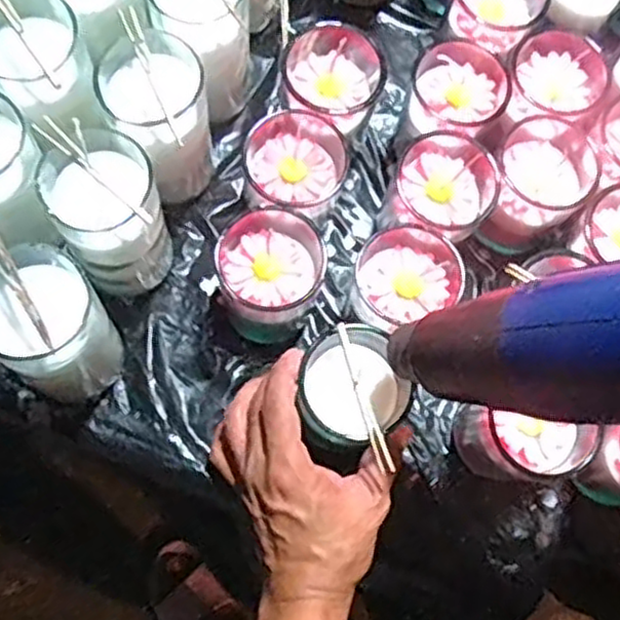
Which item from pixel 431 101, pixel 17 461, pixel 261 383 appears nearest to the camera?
pixel 261 383

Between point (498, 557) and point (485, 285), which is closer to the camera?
point (498, 557)

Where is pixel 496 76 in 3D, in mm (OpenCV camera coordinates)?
(135, -169, 526)

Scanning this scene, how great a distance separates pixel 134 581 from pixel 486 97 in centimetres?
98.3

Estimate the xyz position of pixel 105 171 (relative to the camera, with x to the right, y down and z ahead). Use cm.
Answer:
(-12.0, -8.1, 43.3)

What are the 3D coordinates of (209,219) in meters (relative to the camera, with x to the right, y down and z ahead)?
(-0.076, -0.069, 0.562)

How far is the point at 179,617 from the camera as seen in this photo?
111.5 cm

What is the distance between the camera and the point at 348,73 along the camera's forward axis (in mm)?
523

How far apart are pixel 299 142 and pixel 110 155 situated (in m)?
0.128

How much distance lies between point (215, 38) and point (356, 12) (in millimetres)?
190

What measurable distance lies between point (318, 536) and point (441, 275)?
7.34 inches

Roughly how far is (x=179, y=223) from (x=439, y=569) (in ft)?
1.039

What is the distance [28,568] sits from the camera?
115.9cm

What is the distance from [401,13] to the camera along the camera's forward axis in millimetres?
627

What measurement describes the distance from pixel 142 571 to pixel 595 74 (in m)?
1.018

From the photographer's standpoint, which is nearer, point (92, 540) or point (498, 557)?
point (498, 557)

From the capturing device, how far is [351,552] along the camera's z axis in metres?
0.432

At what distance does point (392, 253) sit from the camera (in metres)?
0.497

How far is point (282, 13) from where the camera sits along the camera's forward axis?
1.987 feet

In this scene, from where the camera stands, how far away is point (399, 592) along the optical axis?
0.530 meters

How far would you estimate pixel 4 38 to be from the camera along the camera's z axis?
0.480 meters

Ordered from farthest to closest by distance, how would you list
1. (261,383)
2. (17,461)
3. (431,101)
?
(17,461) → (431,101) → (261,383)

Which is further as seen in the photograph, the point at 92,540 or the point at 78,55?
the point at 92,540
